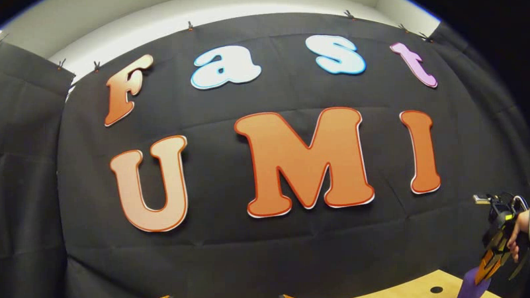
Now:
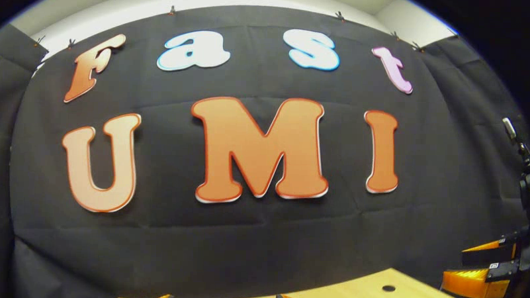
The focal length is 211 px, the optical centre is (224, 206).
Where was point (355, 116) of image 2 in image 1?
[392, 119]
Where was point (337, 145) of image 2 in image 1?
[379, 152]
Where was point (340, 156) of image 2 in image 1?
[382, 162]
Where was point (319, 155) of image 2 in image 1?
[365, 163]
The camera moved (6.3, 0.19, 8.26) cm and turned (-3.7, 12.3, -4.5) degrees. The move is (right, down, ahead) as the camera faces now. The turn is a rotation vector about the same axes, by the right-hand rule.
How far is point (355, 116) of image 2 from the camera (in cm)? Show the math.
In image 1: (392, 119)
Lens distortion: too large to triangulate
Depth by eye ≈ 50.4 cm
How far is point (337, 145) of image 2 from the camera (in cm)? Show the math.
In image 1: (379, 152)
Lens distortion: too large to triangulate
Depth by eye ≈ 53.2 cm
